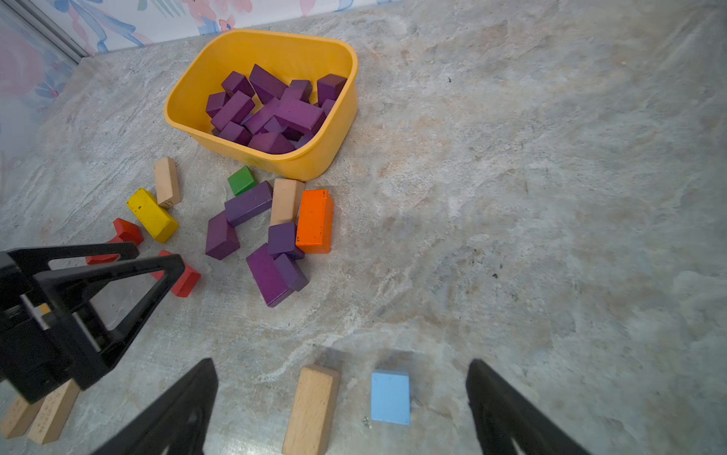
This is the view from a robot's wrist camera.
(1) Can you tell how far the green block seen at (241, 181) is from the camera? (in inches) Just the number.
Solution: 13.7
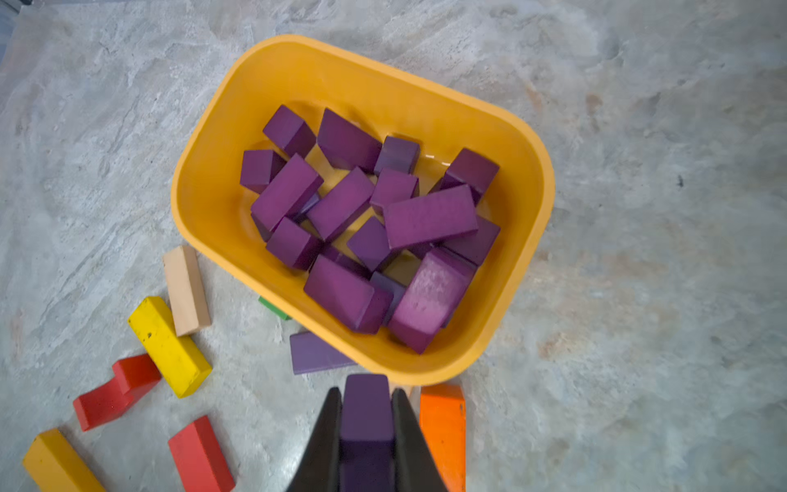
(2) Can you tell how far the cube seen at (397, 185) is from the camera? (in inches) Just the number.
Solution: 7.9
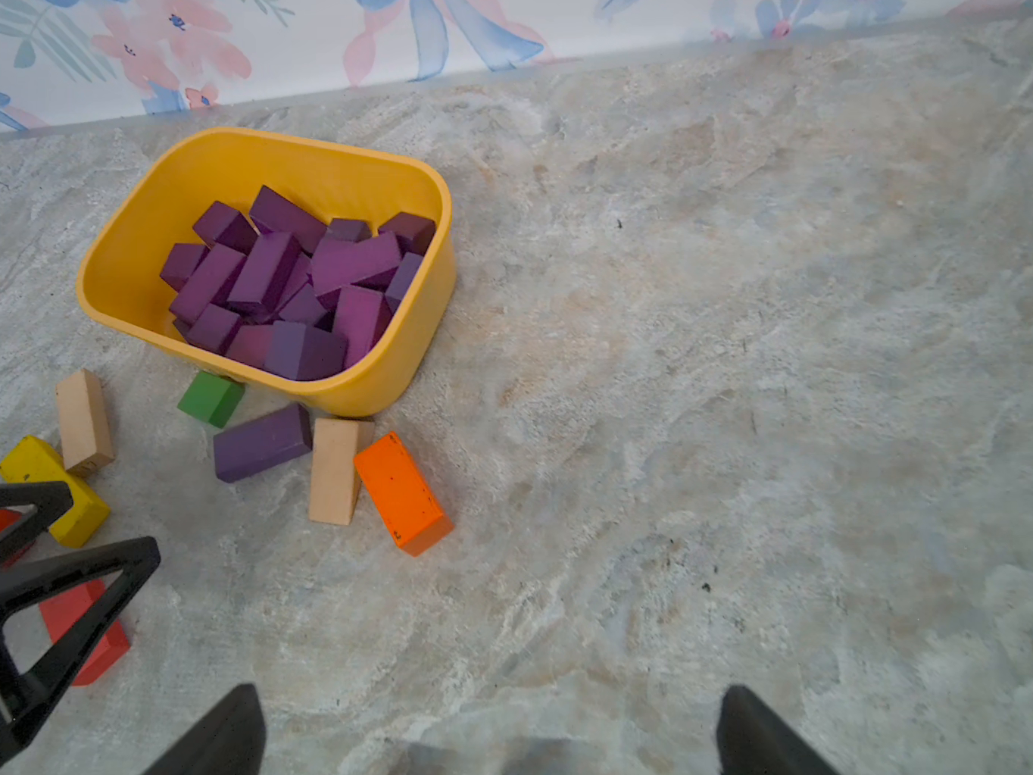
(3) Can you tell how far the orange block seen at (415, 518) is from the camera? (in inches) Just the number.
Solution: 11.6
